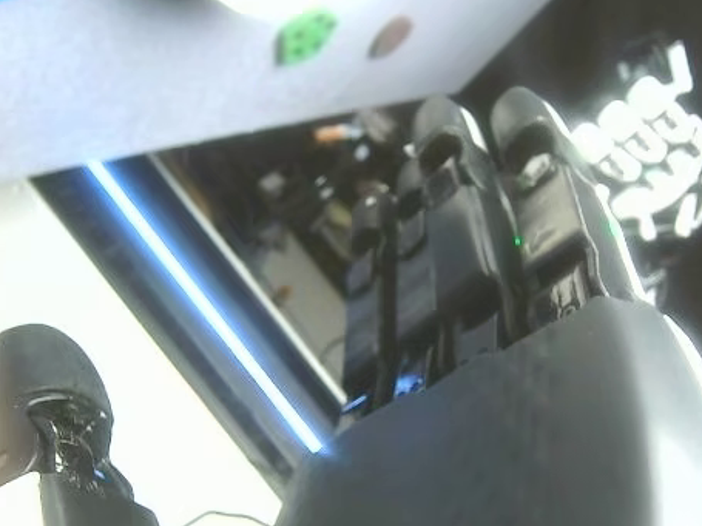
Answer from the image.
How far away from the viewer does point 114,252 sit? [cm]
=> The camera is 57.9 centimeters from point 114,252.
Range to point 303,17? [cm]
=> It's roughly 38.4 centimeters from the lens.
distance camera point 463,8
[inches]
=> The depth is 22.4 inches.
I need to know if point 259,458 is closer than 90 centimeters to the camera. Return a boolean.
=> true
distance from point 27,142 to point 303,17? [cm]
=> roughly 20.0 centimeters
